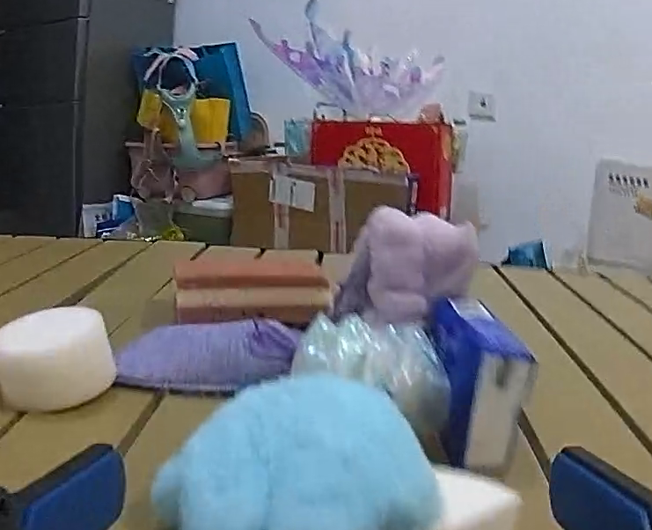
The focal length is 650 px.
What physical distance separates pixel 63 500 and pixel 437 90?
2.17 metres

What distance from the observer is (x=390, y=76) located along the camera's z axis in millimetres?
2113

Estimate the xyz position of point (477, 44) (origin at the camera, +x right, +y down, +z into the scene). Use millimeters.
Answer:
(498, -737, 2055)

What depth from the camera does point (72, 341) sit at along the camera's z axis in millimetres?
290

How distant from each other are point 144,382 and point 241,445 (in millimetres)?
136

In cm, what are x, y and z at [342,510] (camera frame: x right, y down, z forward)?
(0.4, 6.9, 17.5)

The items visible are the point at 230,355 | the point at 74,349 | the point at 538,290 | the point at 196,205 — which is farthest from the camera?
the point at 196,205

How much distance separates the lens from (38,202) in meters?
2.24

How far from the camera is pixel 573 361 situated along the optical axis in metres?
0.40

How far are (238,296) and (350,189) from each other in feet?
4.15

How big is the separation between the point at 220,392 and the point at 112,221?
6.429 feet

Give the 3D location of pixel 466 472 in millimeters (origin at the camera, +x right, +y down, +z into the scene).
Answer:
(58, 86, 258)

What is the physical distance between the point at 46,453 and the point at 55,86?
217.4 cm

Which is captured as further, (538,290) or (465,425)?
(538,290)

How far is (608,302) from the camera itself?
559 mm

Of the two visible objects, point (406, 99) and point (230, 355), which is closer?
point (230, 355)

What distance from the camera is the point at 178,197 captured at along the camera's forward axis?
2239mm

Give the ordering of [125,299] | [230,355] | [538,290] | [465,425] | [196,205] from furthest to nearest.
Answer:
[196,205] > [538,290] > [125,299] > [230,355] > [465,425]

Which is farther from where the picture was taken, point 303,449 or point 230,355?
point 230,355

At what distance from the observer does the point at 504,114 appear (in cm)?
205.9

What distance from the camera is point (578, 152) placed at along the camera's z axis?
1.98m

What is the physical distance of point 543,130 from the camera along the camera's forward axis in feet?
6.61

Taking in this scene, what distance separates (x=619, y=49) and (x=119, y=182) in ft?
5.89
